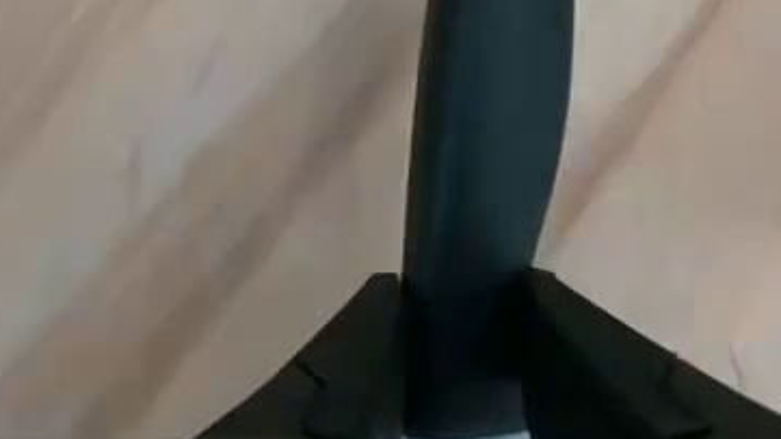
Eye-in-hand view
Wrist camera up/down from the gripper's centerline toward the knife at (496, 70): up
